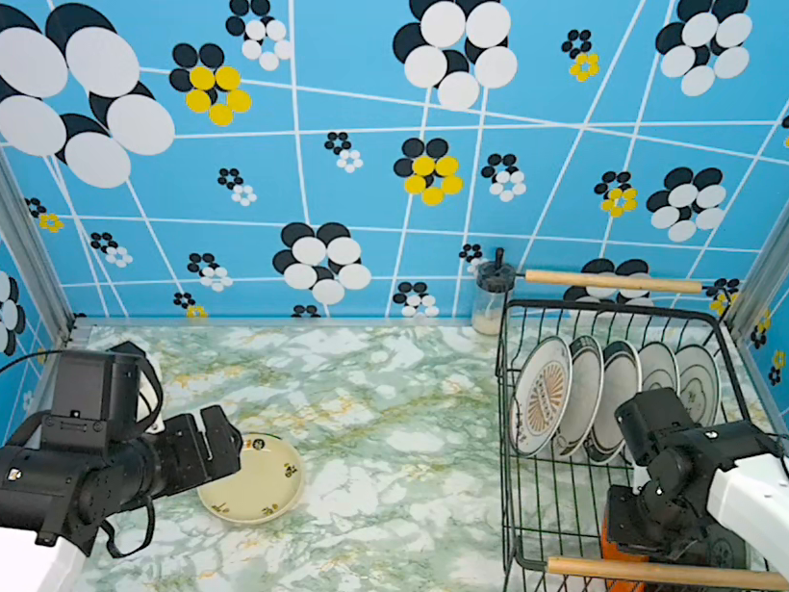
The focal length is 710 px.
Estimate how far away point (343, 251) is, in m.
1.16
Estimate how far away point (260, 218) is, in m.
1.11
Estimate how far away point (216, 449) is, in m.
0.65
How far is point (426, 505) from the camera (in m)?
1.00
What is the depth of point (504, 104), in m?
0.97
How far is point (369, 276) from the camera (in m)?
1.20
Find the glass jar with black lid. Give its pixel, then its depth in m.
(496, 276), 1.153 m
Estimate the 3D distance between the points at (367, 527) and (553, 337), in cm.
39.6
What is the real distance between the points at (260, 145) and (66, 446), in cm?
62.4
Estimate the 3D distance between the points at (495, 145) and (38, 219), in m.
0.71
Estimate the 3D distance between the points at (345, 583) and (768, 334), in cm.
84.6
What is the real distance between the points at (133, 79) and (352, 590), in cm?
73.5
